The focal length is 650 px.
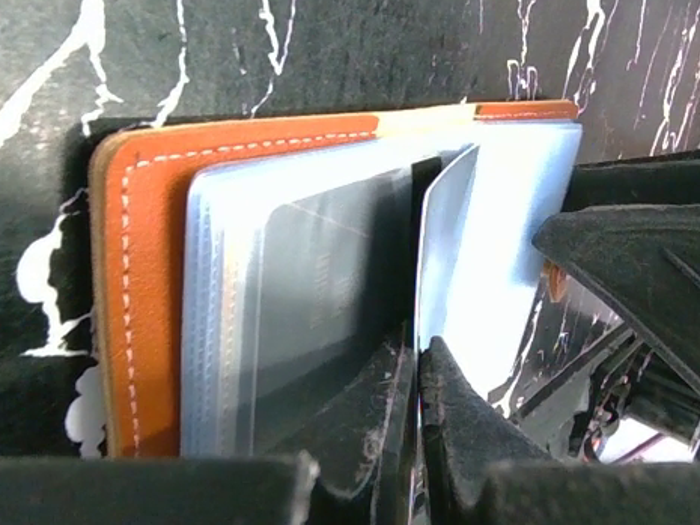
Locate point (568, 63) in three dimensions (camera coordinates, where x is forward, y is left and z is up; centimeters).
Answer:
(19.8, -6.9, 6.2)

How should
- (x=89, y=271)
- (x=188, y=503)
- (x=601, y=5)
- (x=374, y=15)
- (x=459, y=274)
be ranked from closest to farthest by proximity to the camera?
(x=188, y=503) < (x=89, y=271) < (x=374, y=15) < (x=459, y=274) < (x=601, y=5)

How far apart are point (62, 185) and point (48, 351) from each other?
2.4 centimetres

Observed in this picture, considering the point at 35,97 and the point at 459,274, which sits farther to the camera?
the point at 459,274

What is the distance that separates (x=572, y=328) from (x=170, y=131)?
10.63 inches

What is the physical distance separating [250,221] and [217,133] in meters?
0.01

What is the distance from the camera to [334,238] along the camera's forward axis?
4.79 inches

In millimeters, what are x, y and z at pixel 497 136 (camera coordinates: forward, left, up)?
(164, -38, 32)

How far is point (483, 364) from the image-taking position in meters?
0.20

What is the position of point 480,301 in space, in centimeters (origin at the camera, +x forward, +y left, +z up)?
(18.5, -3.8, -1.1)

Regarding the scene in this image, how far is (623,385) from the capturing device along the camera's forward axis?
0.46m

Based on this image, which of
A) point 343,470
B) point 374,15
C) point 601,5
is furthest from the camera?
point 601,5

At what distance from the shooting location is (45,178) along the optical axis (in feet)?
0.28

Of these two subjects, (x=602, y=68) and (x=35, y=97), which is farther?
(x=602, y=68)

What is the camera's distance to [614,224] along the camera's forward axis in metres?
0.17

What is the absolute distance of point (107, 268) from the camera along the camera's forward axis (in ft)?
0.30

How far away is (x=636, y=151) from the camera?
295 millimetres

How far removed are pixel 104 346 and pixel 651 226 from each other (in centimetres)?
14.0

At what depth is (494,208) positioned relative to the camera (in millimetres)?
173

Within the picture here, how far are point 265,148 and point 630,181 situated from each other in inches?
5.52

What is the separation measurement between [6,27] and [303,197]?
4.8 cm

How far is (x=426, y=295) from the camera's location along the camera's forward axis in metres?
0.15

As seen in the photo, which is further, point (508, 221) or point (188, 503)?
point (508, 221)
